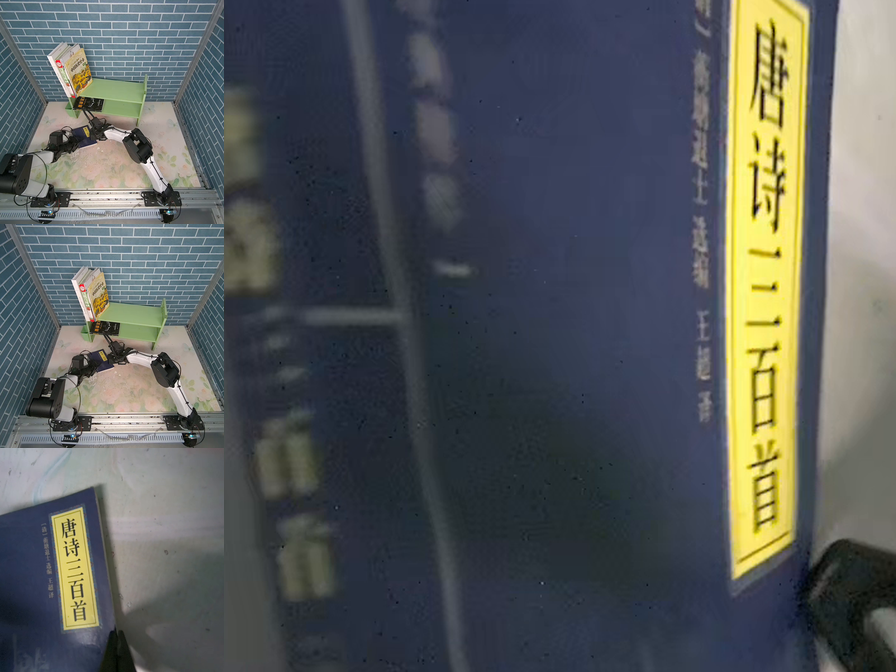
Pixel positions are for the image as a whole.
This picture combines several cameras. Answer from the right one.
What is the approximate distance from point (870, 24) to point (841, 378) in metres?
0.08

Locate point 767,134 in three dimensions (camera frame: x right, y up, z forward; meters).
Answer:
(0.038, 0.033, 0.155)

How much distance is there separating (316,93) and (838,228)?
0.427 feet

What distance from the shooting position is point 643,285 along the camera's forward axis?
118mm

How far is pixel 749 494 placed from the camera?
0.15 meters

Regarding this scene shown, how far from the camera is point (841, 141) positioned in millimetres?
186

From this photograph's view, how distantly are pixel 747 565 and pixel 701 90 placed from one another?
76 millimetres

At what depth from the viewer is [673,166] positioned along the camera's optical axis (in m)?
0.12

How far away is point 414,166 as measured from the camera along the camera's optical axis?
0.09 metres

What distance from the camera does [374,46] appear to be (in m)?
0.09

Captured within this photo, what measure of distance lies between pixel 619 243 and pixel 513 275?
0.02 metres

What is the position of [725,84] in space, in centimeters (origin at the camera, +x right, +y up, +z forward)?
(2.7, 3.6, 13.9)

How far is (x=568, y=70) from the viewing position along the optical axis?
10.5 centimetres

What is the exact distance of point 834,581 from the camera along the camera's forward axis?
0.15m
